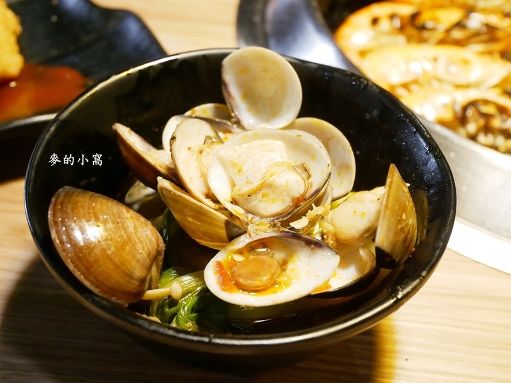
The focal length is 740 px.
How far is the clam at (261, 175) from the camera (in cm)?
25.2
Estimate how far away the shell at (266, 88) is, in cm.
28.0
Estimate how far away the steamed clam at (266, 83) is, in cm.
28.0
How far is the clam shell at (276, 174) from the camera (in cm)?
25.2
